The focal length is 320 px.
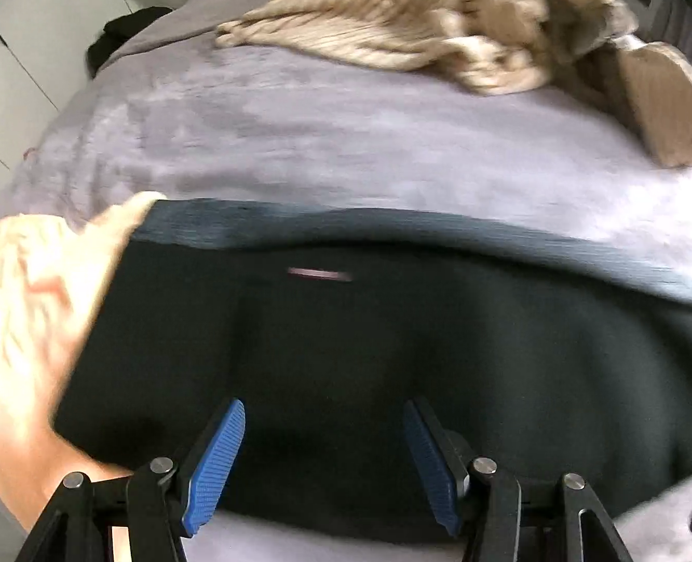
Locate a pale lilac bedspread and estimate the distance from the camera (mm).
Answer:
(321, 121), 265 mm

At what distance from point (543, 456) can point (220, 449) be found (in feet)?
0.515

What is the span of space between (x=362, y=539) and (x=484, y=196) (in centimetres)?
24.0

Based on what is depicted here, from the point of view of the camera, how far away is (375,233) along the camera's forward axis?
18.8cm

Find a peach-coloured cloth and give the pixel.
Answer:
[15,318]

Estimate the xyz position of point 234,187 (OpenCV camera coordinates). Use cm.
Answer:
(-8.8, -7.7, 24.2)

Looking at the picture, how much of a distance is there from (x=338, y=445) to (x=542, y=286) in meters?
0.157

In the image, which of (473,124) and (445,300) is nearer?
(445,300)

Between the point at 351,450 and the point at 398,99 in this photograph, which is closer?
the point at 351,450

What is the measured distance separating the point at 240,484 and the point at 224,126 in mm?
308

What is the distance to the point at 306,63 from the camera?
0.328 meters

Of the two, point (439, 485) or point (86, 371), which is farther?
point (86, 371)

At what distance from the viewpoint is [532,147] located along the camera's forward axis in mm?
248

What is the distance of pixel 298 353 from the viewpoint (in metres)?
0.167

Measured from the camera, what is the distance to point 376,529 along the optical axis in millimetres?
121

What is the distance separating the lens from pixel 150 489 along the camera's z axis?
53 mm

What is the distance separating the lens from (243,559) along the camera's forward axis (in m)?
0.130

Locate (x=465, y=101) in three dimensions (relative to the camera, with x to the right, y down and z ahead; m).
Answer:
(0.124, -0.186, 0.277)

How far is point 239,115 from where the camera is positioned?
0.286m
